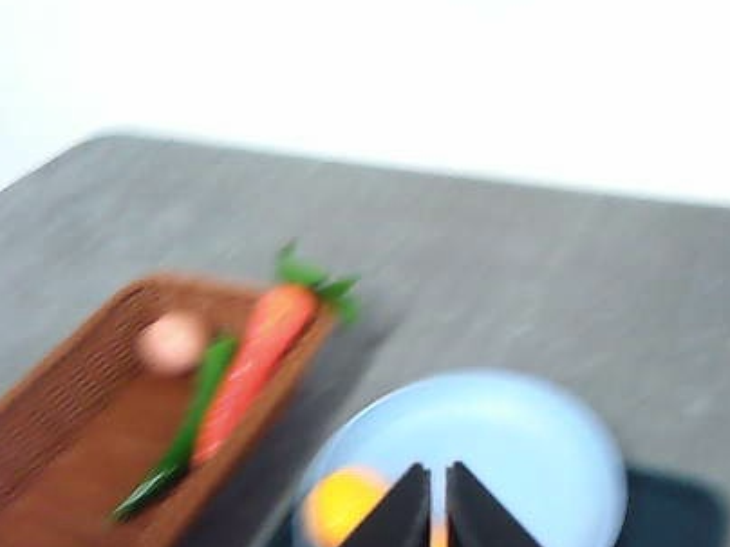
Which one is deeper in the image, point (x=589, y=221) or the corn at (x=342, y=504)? Point (x=589, y=221)
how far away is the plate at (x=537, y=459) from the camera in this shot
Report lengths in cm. 54.0 centimeters
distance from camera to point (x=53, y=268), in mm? 867 millimeters
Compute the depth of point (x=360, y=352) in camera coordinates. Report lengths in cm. 67.5 centimeters
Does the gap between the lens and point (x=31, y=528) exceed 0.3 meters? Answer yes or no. Yes
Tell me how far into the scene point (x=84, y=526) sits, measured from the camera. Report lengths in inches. 22.3 inches
